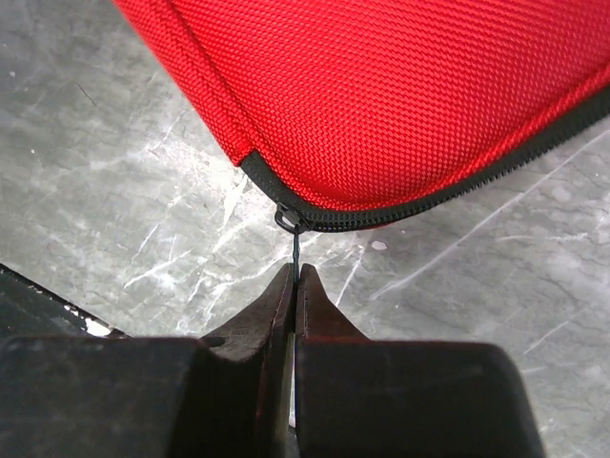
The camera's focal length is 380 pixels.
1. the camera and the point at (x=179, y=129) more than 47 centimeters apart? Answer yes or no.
No.
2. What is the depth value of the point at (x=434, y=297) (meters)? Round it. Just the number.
0.22
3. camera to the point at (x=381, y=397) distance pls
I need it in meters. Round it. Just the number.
0.03
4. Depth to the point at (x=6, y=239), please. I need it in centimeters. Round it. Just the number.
24
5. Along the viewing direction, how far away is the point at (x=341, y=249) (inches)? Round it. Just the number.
8
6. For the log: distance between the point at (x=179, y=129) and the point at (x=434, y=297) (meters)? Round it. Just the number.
0.17
